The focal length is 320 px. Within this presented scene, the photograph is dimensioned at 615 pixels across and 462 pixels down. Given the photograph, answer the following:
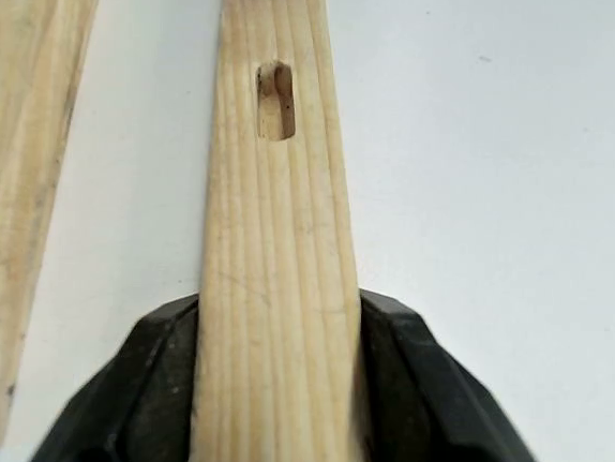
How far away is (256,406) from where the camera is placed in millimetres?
68

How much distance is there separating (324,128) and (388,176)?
33 millimetres

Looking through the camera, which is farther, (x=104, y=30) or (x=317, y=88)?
(x=104, y=30)

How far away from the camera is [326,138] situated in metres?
0.102

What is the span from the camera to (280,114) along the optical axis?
0.114m

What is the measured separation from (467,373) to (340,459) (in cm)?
3.2

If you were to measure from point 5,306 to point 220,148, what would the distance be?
82 millimetres

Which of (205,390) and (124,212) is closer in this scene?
(205,390)

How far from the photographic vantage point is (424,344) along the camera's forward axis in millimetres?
64

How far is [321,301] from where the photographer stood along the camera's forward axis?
0.080m

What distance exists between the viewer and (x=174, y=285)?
104mm

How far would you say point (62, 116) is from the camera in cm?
12.8

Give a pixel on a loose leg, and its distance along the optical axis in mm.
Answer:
(274,217), 90 mm

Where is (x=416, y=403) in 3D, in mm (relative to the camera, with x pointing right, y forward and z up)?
(19, 56, -31)

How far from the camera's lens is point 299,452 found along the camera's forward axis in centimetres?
6.4

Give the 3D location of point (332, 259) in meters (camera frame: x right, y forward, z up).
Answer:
(0.007, 0.086, -0.008)

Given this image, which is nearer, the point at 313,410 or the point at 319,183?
the point at 313,410

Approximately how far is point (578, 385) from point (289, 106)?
0.120 metres
